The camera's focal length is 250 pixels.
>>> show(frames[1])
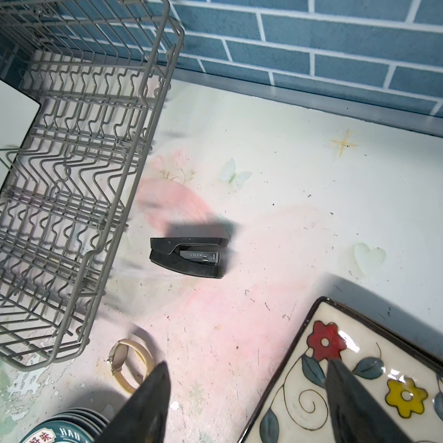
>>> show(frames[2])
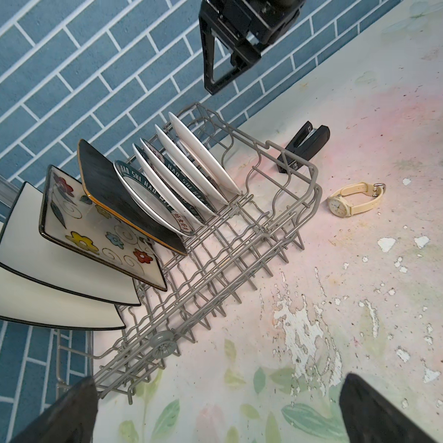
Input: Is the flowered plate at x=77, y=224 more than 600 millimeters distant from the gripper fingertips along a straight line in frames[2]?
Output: Nope
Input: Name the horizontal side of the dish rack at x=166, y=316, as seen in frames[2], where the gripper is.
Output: right
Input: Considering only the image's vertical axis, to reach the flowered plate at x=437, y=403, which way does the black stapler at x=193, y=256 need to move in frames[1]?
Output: down
